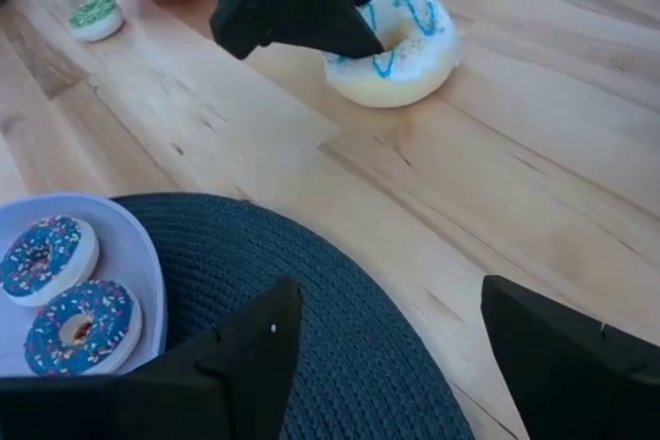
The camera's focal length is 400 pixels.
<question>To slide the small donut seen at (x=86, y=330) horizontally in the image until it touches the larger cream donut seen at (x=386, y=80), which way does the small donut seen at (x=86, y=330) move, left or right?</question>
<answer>right</answer>
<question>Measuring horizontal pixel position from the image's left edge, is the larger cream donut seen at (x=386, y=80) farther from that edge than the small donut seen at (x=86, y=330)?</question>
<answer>yes</answer>
